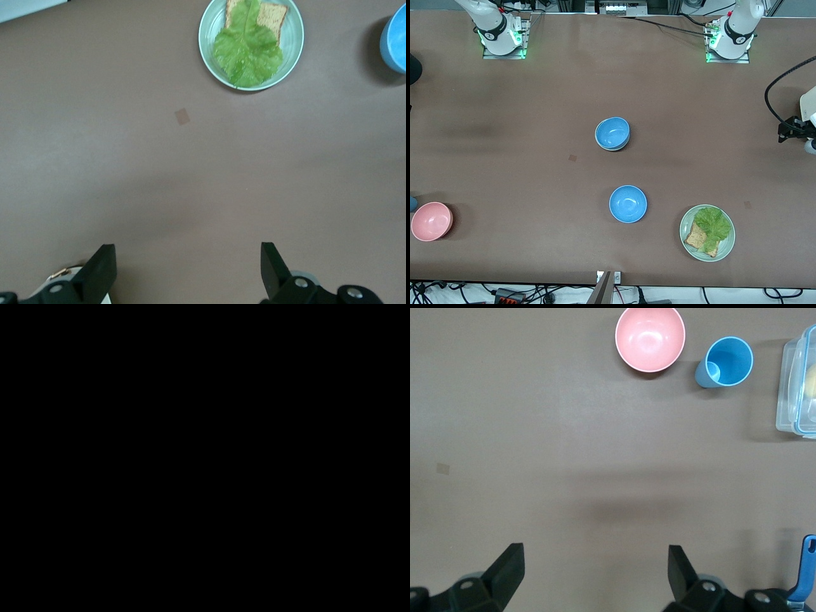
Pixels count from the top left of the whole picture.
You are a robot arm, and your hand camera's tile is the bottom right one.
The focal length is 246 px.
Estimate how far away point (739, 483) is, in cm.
55.7
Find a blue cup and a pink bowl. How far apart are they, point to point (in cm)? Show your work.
Blue cup: at (724, 362), depth ≈ 49.7 cm
Pink bowl: at (650, 337), depth ≈ 50.7 cm
Gap across the image ≈ 16.1 cm
Depth gap = 50.7 − 49.7 = 1.0 cm
Straight-line distance = √(gap across the image² + depth gap²) = √(16.1² + 1.0²) = 16.1 cm
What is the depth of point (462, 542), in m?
0.587
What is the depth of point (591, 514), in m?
0.572
